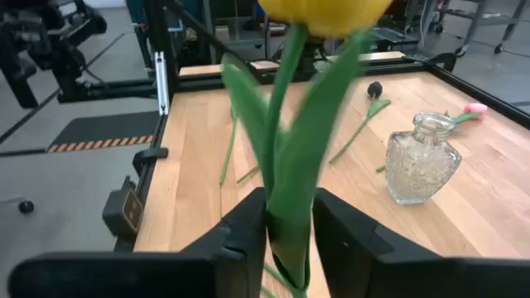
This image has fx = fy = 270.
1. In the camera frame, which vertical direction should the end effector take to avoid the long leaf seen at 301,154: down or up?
down
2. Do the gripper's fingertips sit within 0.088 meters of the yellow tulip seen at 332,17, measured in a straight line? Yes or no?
yes
